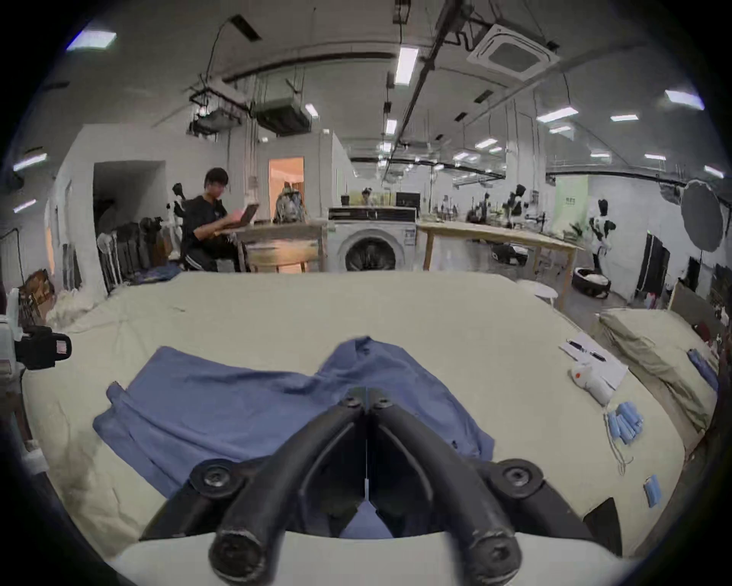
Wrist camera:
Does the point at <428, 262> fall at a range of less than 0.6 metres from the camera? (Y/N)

N.

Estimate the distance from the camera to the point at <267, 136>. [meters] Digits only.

5.09

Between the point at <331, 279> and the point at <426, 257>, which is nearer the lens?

point at <331, 279>

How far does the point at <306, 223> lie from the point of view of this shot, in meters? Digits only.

1.50

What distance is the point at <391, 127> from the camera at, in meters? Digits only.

5.59

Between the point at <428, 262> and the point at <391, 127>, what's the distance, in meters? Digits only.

6.51

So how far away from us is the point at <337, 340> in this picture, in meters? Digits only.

0.48

